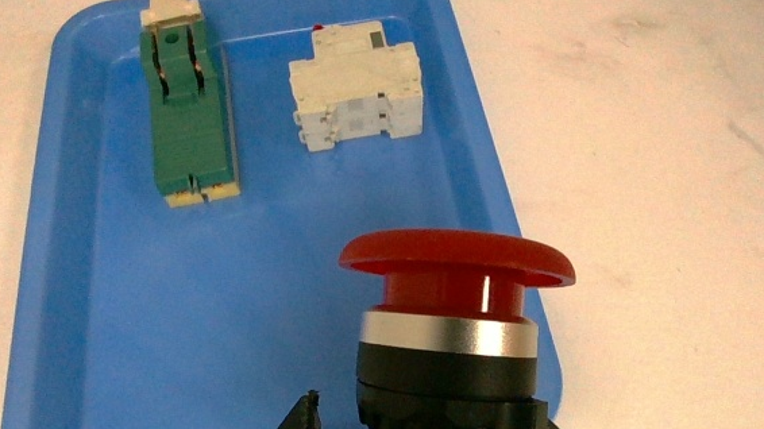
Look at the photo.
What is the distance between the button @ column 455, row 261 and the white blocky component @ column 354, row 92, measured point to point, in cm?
25.2
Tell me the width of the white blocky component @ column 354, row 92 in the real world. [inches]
2.9
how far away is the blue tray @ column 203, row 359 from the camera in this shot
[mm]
286
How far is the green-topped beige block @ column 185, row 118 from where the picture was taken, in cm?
31.3
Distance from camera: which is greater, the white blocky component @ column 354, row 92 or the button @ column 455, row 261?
white blocky component
